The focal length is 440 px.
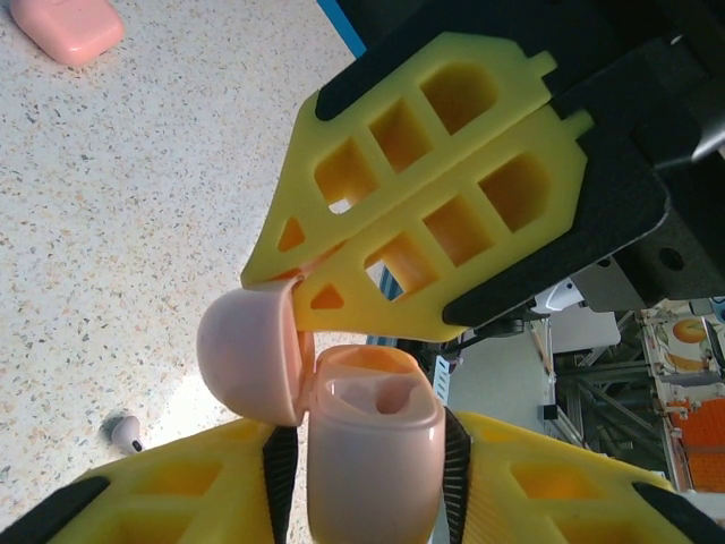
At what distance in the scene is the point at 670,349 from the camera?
3213 millimetres

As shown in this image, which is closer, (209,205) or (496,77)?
(496,77)

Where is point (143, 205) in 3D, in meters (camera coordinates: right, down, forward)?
(-0.146, -0.044, 0.292)

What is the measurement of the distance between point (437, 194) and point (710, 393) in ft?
11.184

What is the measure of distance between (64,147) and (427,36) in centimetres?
26.7

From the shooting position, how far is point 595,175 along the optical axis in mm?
69

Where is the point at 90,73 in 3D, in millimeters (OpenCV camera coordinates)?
(-177, -129, 284)

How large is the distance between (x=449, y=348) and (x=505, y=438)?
49.5 cm

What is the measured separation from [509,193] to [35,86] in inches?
11.65

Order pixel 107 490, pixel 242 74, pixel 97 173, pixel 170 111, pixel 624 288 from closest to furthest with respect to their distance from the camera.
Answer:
pixel 107 490 → pixel 624 288 → pixel 97 173 → pixel 170 111 → pixel 242 74

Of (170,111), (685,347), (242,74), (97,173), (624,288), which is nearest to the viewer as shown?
(624,288)

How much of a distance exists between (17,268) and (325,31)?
44.6cm

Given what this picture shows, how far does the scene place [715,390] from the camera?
2.643 m

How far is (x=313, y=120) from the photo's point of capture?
79 millimetres

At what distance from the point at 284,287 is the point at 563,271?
46 millimetres

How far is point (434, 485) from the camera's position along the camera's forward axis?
0.215 ft

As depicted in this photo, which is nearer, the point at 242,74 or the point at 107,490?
the point at 107,490

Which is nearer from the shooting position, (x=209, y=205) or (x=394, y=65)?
(x=394, y=65)

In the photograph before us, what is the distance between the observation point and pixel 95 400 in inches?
9.52

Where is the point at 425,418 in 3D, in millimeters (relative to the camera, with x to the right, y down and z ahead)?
(9, 22, 66)

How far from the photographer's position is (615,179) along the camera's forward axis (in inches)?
2.68

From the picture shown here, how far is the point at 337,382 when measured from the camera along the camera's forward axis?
0.076 meters

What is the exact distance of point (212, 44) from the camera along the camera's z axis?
0.378 metres
